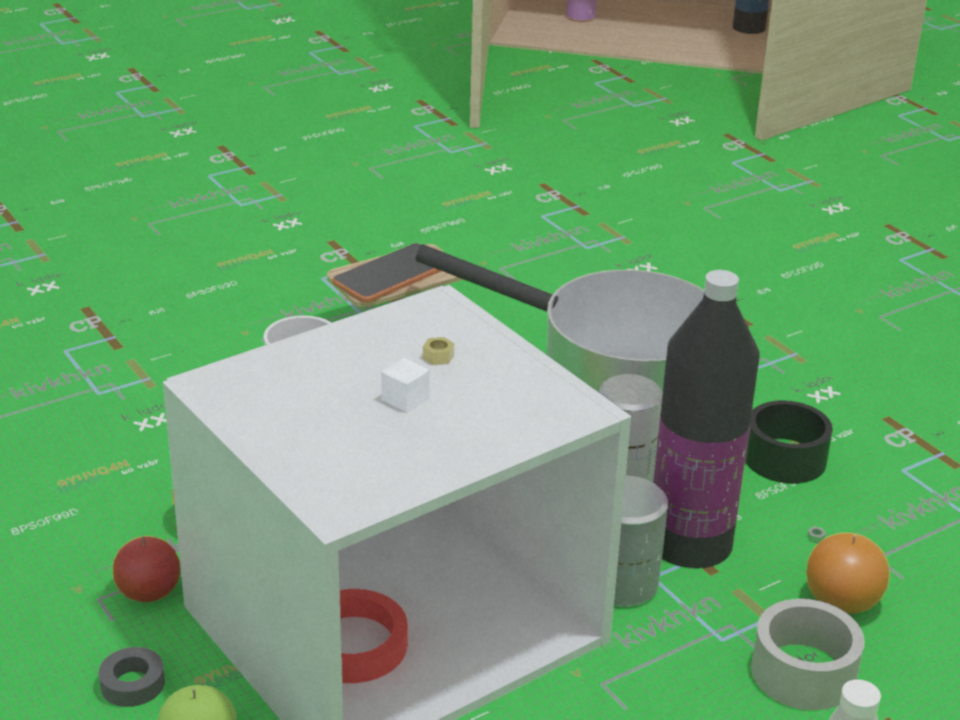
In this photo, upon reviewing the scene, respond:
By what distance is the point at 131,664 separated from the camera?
1.468m

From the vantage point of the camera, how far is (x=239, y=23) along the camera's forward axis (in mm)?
2852

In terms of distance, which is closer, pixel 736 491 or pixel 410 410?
pixel 410 410

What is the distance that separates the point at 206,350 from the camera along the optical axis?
1939 mm

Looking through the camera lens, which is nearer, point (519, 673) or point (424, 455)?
point (424, 455)

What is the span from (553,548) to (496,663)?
0.127 m

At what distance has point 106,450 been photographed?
1.762 meters

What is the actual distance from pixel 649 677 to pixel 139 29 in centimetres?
176.0

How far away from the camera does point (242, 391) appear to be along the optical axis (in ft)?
4.605

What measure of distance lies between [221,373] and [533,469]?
310 millimetres

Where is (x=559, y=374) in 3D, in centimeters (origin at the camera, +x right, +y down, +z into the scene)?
(7.1, 1.3, 143.8)

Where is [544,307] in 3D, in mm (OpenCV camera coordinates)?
(74, -60, 1842)

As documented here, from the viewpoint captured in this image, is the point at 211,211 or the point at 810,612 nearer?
the point at 810,612

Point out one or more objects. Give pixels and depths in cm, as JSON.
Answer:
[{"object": "cube", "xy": [405, 385], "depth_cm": 136.9}, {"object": "nut", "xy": [438, 351], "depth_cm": 144.1}]

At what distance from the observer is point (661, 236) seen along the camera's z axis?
221.5 centimetres

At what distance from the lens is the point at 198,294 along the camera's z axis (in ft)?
6.729

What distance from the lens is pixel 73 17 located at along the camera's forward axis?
2.856 meters

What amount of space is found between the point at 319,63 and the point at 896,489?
136.5cm
